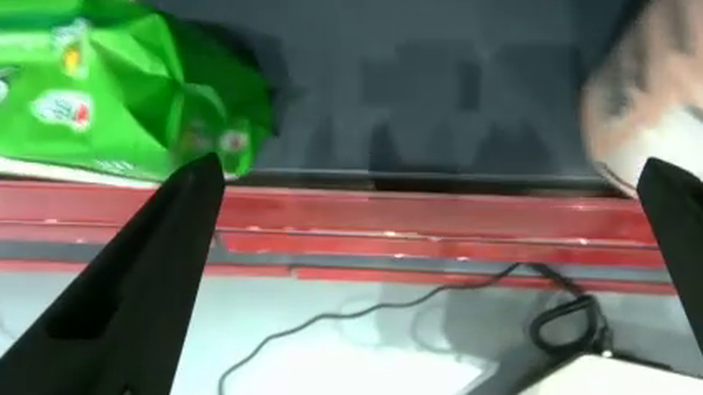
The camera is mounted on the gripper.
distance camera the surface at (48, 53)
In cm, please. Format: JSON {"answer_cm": 22.3}
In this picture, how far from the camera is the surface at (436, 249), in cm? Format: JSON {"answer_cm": 31.3}
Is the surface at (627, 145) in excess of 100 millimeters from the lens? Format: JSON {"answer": true}
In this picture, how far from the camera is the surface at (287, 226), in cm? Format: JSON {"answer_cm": 31.7}
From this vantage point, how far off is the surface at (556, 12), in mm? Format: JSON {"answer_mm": 293}
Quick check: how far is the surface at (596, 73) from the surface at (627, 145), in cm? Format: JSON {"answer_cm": 7.4}
